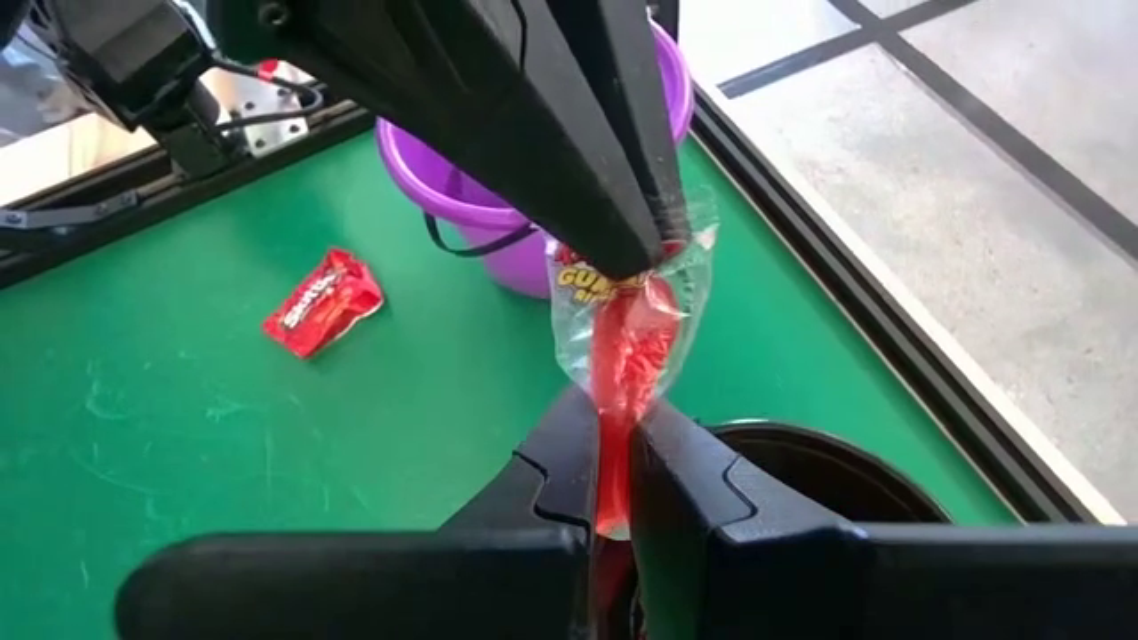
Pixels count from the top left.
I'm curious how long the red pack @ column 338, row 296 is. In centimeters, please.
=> about 8 cm
